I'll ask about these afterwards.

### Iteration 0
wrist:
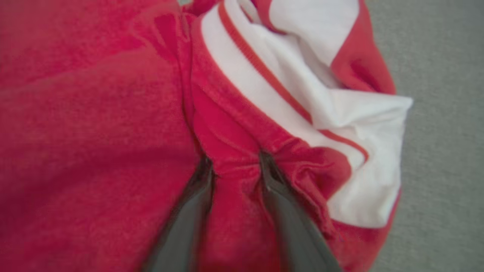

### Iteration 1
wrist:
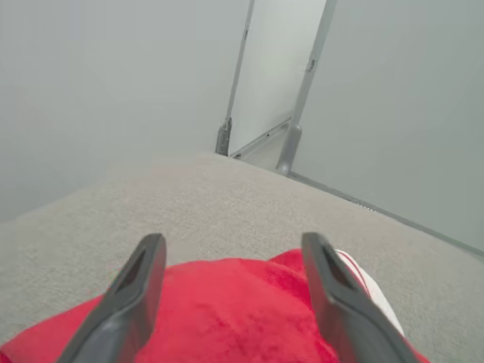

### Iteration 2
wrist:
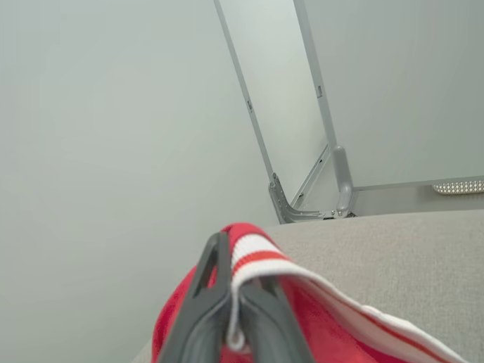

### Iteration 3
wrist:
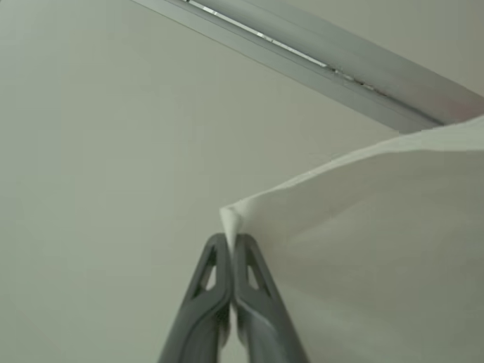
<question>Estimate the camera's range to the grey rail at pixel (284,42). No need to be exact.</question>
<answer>39 cm</answer>
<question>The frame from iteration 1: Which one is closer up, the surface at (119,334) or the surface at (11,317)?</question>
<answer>the surface at (119,334)</answer>
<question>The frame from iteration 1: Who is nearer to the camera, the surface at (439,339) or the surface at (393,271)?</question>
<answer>the surface at (439,339)</answer>
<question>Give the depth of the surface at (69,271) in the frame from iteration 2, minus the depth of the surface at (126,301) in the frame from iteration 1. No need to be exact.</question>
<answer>49 cm</answer>
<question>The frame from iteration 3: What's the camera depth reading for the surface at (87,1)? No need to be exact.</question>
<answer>43 cm</answer>
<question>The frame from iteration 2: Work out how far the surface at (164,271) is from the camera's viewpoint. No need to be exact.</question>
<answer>74 cm</answer>
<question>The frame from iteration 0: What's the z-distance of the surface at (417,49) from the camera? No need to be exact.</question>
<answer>12 cm</answer>
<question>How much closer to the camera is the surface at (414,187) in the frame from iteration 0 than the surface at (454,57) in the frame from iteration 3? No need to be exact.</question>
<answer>26 cm</answer>
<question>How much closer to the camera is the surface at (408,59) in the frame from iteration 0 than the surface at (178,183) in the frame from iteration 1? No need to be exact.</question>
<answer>31 cm</answer>
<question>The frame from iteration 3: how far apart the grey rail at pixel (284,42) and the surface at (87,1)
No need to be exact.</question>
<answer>25 cm</answer>
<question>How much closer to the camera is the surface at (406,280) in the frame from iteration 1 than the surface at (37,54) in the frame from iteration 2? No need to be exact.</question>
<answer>21 cm</answer>
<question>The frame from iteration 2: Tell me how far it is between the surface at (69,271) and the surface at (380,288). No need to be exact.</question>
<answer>50 cm</answer>
